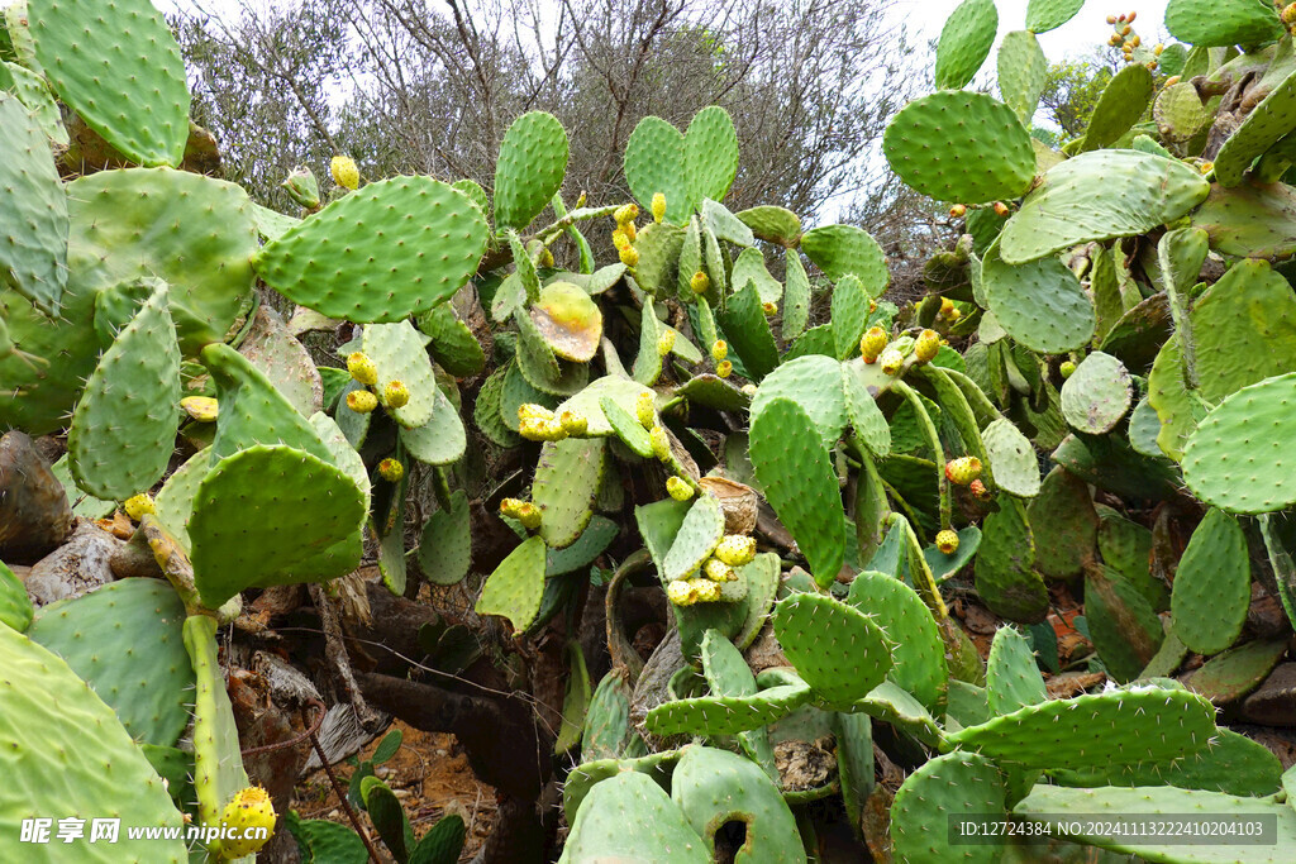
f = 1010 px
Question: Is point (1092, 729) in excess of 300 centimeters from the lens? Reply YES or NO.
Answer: NO.

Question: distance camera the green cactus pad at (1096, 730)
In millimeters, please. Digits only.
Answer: 1260

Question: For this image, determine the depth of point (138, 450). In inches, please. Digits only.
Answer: 53.9

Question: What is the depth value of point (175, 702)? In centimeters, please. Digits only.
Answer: 140.2

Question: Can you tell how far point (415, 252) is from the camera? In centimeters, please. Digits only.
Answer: 163.5

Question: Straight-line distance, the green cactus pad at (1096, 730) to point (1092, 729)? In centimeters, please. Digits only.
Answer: 0.7

